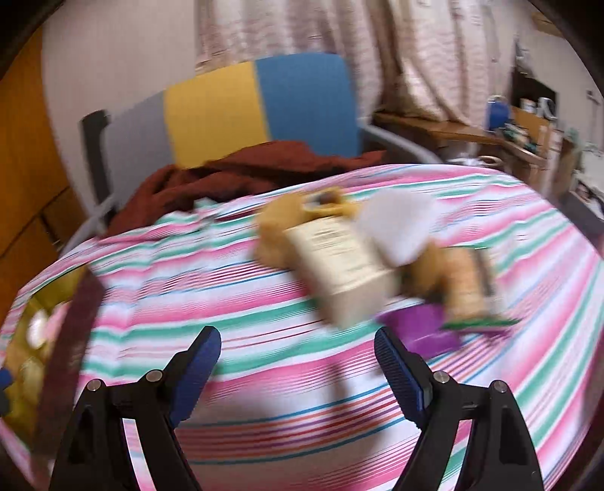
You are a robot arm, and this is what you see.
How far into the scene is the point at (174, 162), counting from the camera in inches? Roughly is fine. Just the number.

31

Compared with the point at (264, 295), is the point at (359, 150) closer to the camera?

No.

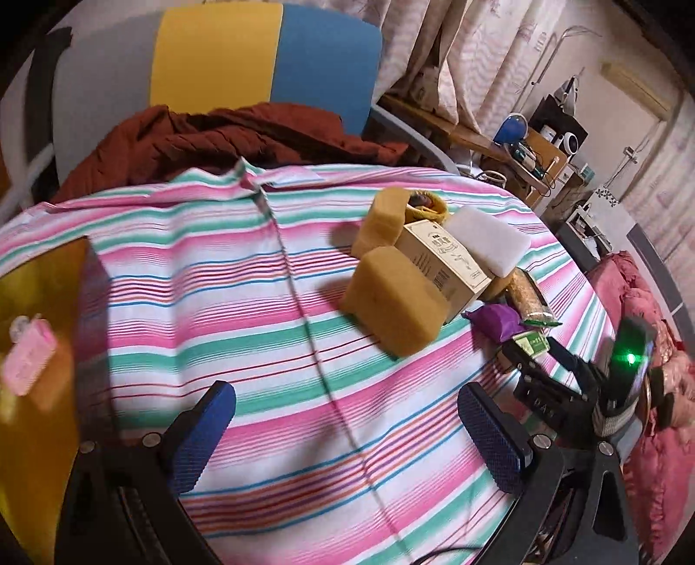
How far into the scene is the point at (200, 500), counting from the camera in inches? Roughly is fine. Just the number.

5

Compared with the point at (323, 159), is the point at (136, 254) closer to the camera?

Yes.

